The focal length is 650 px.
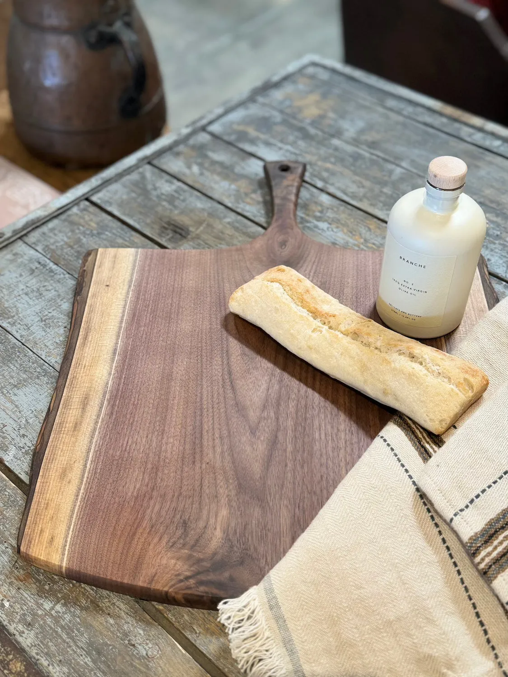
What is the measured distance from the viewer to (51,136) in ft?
5.28

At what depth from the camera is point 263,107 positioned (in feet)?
3.89

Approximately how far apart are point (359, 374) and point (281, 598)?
234 millimetres

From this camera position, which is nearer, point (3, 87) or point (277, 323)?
point (277, 323)

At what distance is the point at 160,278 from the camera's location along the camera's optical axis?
2.68 feet

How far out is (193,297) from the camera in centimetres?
79

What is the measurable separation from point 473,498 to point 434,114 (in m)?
0.80

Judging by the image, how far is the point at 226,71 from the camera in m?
2.62

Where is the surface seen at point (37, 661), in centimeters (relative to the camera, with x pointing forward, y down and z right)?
(55, 27, -18)

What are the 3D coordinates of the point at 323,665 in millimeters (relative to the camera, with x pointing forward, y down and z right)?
(505, 253, 53)

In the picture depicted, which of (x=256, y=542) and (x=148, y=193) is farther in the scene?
(x=148, y=193)

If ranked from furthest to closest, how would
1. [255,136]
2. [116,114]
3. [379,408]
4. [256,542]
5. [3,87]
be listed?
[3,87] → [116,114] → [255,136] → [379,408] → [256,542]

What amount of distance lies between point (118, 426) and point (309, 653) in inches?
11.1

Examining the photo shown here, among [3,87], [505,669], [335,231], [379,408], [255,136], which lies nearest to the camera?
[505,669]

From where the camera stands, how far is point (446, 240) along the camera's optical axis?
2.05ft

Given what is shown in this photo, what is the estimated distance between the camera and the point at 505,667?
1.58 feet

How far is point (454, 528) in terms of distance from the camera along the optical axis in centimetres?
53

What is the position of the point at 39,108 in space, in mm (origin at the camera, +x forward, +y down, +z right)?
(1554, -549, -512)

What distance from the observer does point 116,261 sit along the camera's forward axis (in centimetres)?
84

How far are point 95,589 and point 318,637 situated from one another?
208 millimetres

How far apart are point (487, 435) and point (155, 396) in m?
0.33

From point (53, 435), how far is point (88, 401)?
0.05 meters
